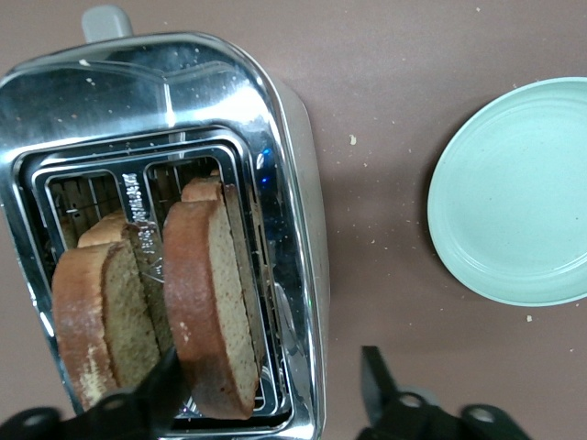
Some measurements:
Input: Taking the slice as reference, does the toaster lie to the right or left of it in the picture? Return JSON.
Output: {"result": "left"}
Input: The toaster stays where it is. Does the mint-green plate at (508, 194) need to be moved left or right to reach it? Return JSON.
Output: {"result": "left"}
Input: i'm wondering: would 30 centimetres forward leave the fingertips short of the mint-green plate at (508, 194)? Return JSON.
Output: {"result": false}
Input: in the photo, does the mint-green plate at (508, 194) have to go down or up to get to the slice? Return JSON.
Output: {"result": "down"}
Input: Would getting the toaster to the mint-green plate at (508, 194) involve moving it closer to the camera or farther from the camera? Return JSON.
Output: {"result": "farther"}
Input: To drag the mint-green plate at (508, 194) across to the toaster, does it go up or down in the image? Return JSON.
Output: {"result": "up"}
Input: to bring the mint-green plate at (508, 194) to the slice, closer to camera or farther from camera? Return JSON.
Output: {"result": "closer"}
